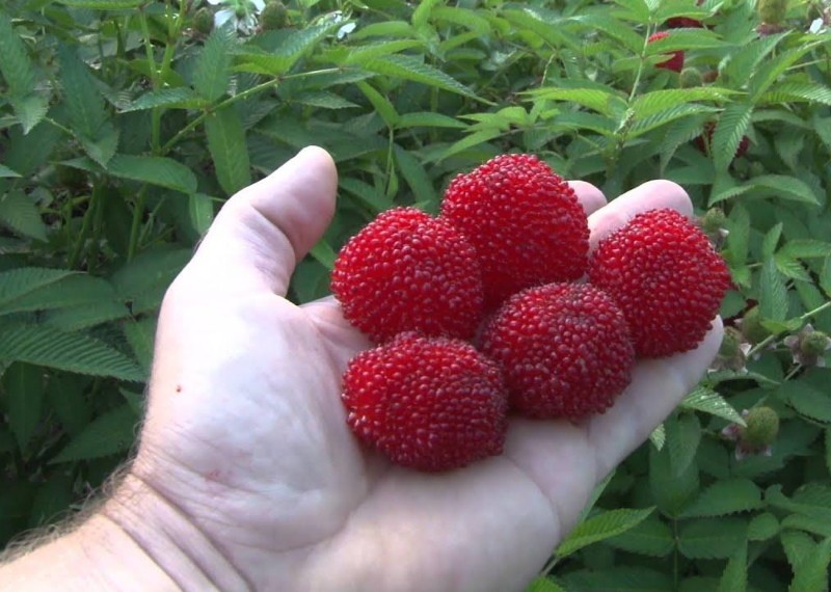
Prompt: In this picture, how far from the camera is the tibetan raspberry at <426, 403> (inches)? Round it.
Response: 15 inches

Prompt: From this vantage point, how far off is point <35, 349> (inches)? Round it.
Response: 15 inches

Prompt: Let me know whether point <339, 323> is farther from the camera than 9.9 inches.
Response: Yes

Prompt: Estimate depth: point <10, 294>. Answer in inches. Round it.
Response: 15 inches

